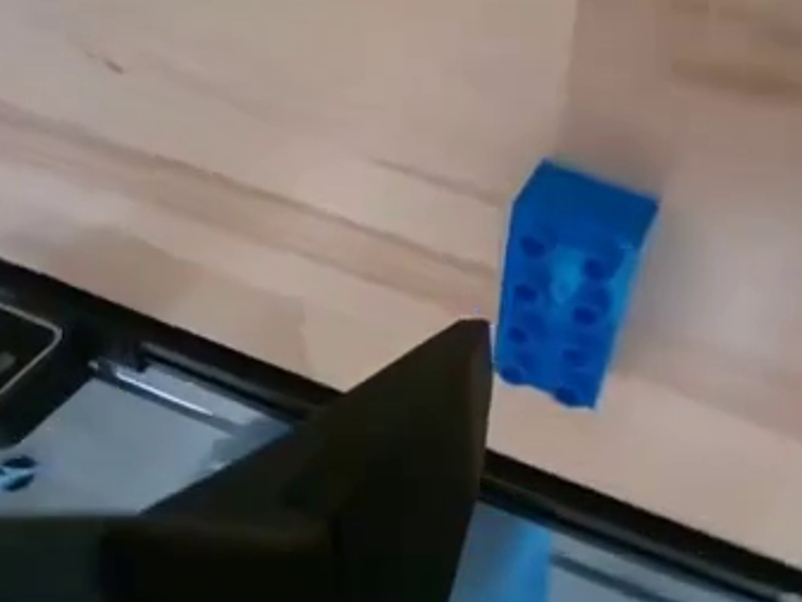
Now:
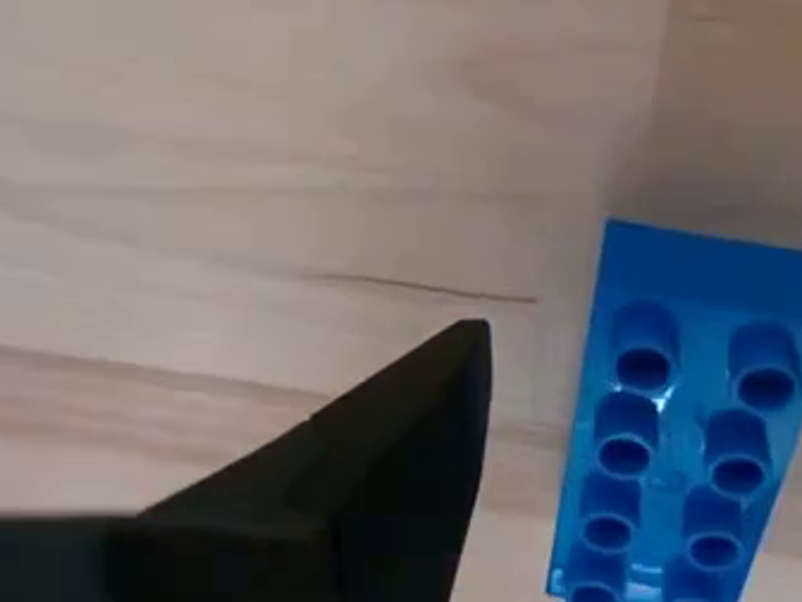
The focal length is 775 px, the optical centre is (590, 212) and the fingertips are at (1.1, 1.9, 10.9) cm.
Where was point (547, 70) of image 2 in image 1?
[506, 76]
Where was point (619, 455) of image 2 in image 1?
[521, 292]
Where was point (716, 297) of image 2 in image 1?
[577, 214]
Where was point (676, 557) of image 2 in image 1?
[555, 358]
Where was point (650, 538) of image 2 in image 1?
[540, 344]
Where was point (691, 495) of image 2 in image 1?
[560, 323]
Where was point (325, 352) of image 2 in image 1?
[383, 207]
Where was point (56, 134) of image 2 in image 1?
[246, 61]
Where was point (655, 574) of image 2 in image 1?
[544, 366]
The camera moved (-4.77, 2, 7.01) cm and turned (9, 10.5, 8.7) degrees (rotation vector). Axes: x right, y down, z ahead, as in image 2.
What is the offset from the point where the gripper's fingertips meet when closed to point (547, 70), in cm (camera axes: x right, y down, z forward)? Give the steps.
Same point in image 1: (506, 76)
Lens distortion: small
With the camera's turn undone = (506, 76) rotated by (-9, -10.5, -8.7) degrees = (349, 222)
Disparity in x = 349 - 547 = -198 px
Pixels from centre = 349 - 590 = -241 px
Depth = (focal length · move right - pixels from centre · move ahead) / disparity = (775 · (-4.77) - (-241) · 7.01) / (-198) = (-3696.75 - (-1689.41)) / (-198) = -2007.34 / (-198) = 10.1 cm
Right of the camera = (x - centre x) · depth / focal length = (547 - 590) · 10.1 / 775 = -0.6 cm
Down from the camera = (y - centre y) · depth / focal length = (70 - 212) · 10.1 / 775 = -1.9 cm
From the fingertips = (right, down, depth) - fingertips = (-0.6, -1.9, 10.1) - (1.1, 1.9, 10.9) = (-1.7, -3.8, -0.8) cm
Would closing now pinch that exact spot? no
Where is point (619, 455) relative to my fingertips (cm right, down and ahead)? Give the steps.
Same point in image 1: (521, 292)
Lens distortion: small
With the camera's turn undone = (521, 292) rotated by (-9, -10.5, -8.7) degrees = (393, 444)
Disparity in x = 393 - 619 = -226 px
Pixels from centre = 393 - 590 = -197 px
Depth = (focal length · move right - pixels from centre · move ahead) / disparity = (775 · (-4.77) - (-197) · 7.01) / (-226) = (-3696.75 - (-1380.97)) / (-226) = -2315.78 / (-226) = 10.2 cm
Right of the camera = (x - centre x) · depth / focal length = (619 - 590) · 10.2 / 775 = 0.4 cm
Down from the camera = (y - centre y) · depth / focal length = (455 - 212) · 10.2 / 775 = 3.2 cm
From the fingertips = (right, down, depth) - fingertips = (0.4, 3.2, 10.2) - (1.1, 1.9, 10.9) = (-0.7, 1.3, -0.7) cm
Would closing now pinch that exact spot? maybe
